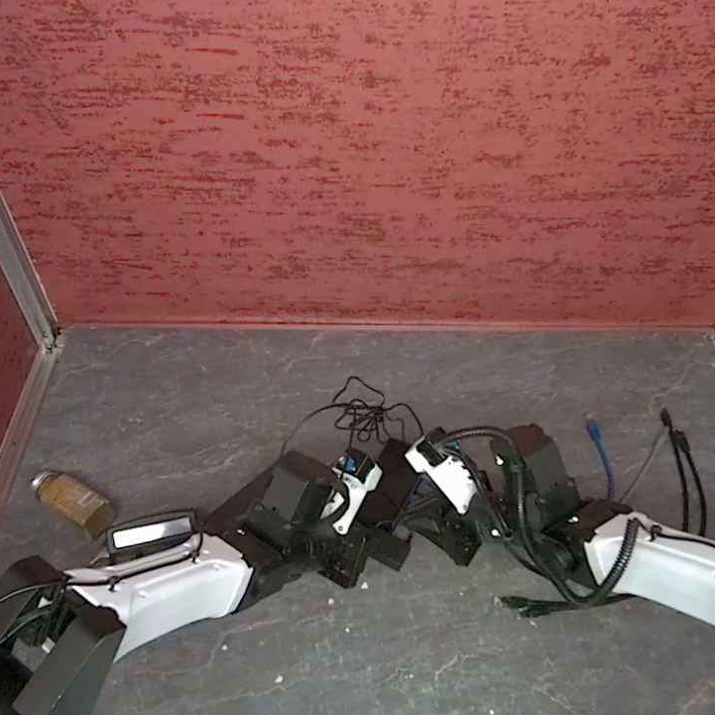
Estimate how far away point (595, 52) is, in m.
0.90
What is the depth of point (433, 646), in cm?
89.4
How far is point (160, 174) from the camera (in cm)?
104.3
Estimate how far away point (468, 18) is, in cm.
86.9
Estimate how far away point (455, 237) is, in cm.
112.7
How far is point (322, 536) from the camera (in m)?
0.79
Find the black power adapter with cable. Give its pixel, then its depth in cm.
(361, 405), 113.1 cm
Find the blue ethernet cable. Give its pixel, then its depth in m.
(590, 421), 1.114 m
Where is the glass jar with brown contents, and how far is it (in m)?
(65, 498), 0.964 m
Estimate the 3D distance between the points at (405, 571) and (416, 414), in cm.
27.0
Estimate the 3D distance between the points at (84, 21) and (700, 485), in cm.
103.1
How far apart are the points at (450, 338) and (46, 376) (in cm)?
68.7
